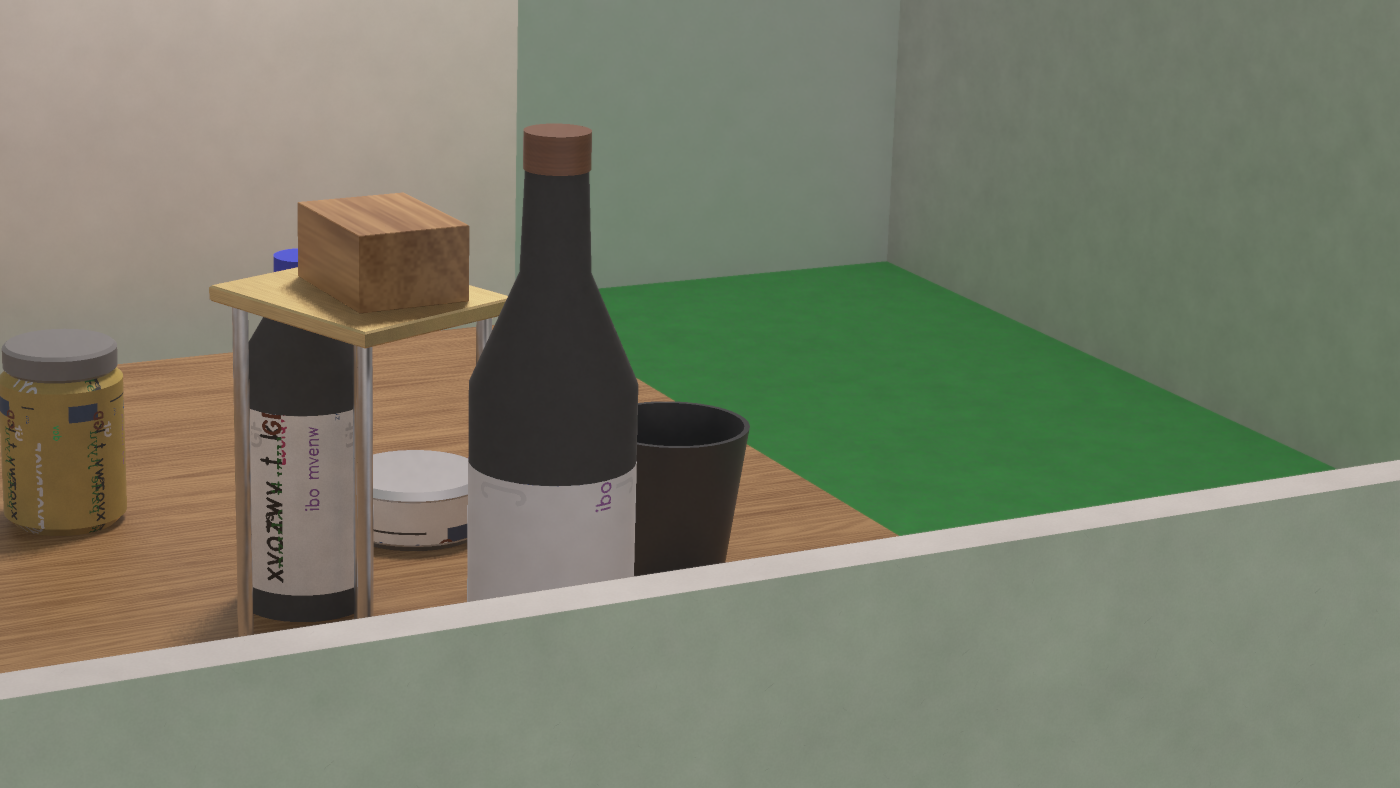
What's the depth to pixel (900, 193)? Roughly is fine.

About 19 feet.

Distance of the block located at (383, 252) from camera < 8 feet? Answer yes or no.

Yes.

Which one is more in the foreground, the jar located at (62, 432) or pixel (603, 307)?

Pixel (603, 307).

What distance is the cup located at (686, 484) from the camera at? Roughly is fine.

About 5 feet.

what is distance of the can located at (419, 500) to the camera
Roughly is fine.

About 5 feet.

